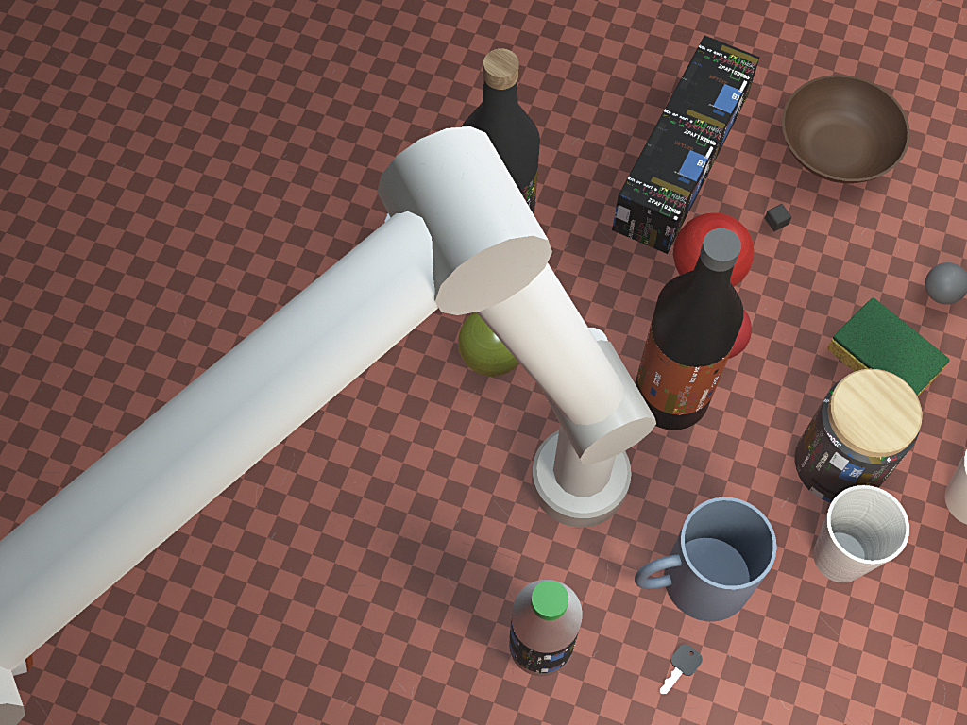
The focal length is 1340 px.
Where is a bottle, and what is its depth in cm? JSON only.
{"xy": [692, 335], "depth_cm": 114.3}
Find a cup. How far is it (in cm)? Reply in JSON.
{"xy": [860, 533], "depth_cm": 125.9}
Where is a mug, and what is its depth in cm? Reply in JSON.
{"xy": [719, 554], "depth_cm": 126.5}
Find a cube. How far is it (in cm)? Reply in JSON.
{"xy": [777, 217], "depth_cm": 140.1}
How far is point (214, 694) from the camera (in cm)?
121.2
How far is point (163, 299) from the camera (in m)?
1.378
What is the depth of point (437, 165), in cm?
72.3
